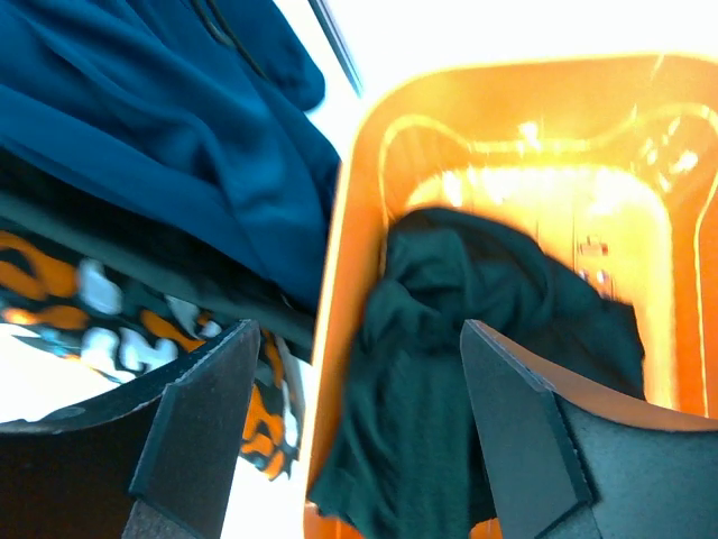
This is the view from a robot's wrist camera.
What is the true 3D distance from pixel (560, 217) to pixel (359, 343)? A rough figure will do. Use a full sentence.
A straight line from pixel (560, 217) to pixel (359, 343) would be 0.24 m long.
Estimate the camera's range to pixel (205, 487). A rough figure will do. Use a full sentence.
Pixel (205, 487) lies at roughly 0.10 m from the camera.
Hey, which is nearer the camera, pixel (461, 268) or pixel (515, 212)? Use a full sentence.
Depth-wise, of pixel (461, 268) and pixel (515, 212), the nearer is pixel (461, 268).
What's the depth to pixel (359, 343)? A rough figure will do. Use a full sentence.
The estimated depth of pixel (359, 343) from the camera is 0.32 m.
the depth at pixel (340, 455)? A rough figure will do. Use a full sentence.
The distance from the camera to pixel (340, 455) is 0.28 m.
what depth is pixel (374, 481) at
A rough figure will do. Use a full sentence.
Pixel (374, 481) has a depth from the camera of 0.26 m.
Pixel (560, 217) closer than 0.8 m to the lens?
Yes.
